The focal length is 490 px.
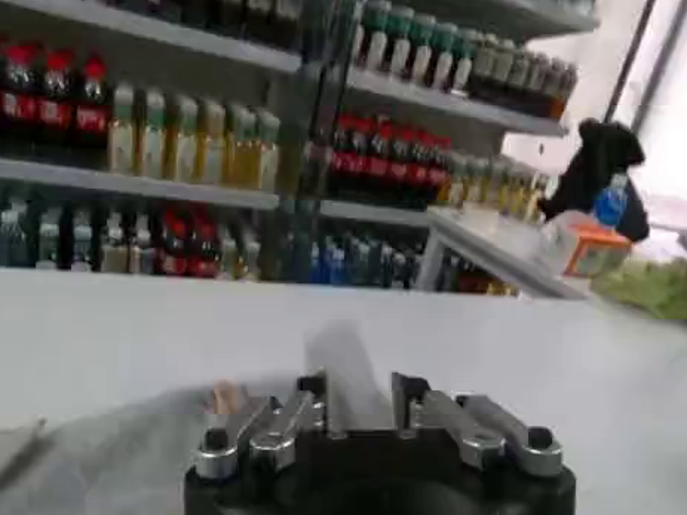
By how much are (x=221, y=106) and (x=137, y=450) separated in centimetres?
117.3

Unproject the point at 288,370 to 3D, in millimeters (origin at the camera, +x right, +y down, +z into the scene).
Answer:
(-48, 99, 426)

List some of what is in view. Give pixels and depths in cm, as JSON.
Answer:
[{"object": "grey shirt", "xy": [82, 465], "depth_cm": 27.8}]

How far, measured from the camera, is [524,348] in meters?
0.59

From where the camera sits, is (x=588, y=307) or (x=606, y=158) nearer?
(x=588, y=307)

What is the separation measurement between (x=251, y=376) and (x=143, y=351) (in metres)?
0.09

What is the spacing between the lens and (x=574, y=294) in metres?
0.92

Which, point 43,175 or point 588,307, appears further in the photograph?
point 43,175

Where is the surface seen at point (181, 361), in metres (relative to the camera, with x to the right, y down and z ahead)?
(-0.133, 0.085, 0.399)

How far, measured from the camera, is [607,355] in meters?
0.64

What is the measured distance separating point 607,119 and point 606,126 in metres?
0.13

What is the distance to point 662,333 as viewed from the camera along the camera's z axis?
30.84 inches

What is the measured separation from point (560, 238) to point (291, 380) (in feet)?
2.60

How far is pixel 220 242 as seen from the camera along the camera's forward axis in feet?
4.42

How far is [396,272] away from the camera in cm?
158.3

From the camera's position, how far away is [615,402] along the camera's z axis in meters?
0.52

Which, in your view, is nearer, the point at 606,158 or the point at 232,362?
the point at 232,362

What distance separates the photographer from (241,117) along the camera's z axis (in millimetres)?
1257
